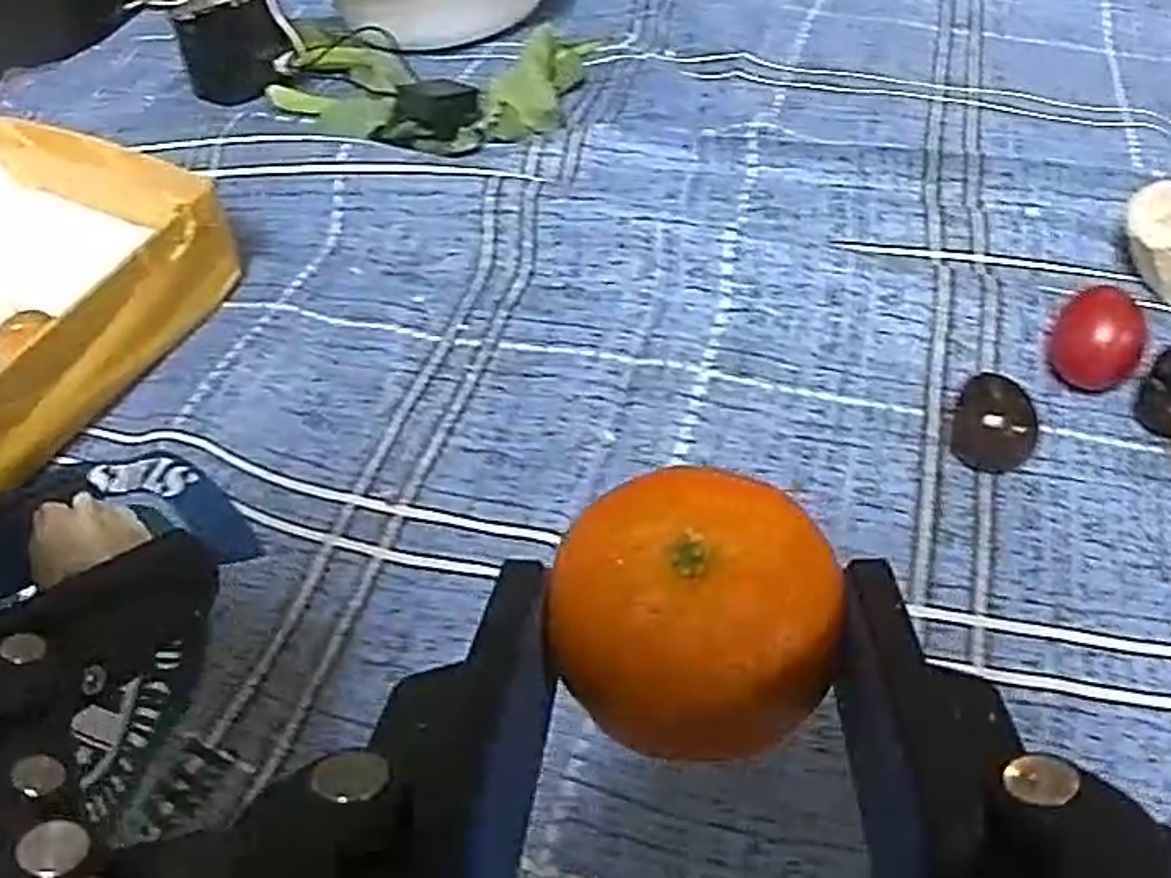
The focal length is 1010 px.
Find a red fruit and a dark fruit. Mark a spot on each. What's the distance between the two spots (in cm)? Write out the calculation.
Red fruit: pixel (1093, 341), depth ≈ 27.3 cm
Dark fruit: pixel (994, 421), depth ≈ 25.6 cm
Gap across the image ≈ 4.2 cm
Depth gap = 27.3 - 25.6 = 1.7 cm
Distance = √(gap across the image² + depth gap²) = √(4.2² + 1.7²) = 4.5 cm
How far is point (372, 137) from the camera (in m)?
0.392
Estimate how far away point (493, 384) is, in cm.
29.9
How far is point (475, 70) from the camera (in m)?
0.464
